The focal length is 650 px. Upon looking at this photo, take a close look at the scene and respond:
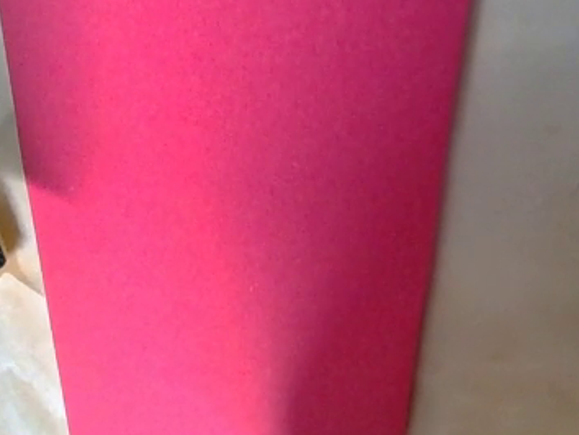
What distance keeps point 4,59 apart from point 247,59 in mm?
67

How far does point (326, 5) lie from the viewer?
0.243 ft

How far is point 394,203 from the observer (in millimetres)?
76

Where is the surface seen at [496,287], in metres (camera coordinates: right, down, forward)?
(0.023, 0.008, 0.070)

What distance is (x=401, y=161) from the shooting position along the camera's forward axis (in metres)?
0.073

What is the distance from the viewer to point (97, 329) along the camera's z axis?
0.136 m

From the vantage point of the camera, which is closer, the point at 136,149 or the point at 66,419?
the point at 136,149

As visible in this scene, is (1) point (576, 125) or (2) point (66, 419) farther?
(2) point (66, 419)

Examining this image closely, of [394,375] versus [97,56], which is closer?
[394,375]

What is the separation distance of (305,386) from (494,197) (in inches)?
1.75

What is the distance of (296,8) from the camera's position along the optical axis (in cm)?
7.7

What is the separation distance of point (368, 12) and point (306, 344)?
0.047m

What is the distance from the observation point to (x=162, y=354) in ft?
0.395

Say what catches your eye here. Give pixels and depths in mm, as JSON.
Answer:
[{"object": "paper", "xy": [236, 149], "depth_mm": 91}]

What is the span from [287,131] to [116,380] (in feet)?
0.261

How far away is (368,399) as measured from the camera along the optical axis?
3.46 inches

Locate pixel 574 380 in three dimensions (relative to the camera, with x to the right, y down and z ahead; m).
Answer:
(0.031, 0.018, 0.067)

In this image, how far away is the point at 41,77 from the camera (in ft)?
0.396
